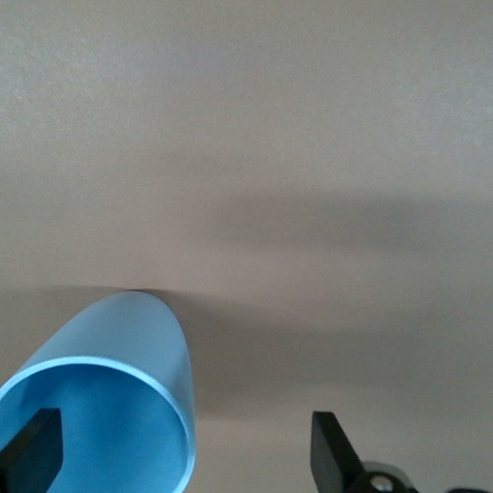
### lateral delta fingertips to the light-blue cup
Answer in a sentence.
The arm's lateral step to align the jaws with the light-blue cup is 1.1 in left.

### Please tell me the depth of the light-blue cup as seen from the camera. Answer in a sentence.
From the viewpoint of this photo, the light-blue cup is 9.3 in away.

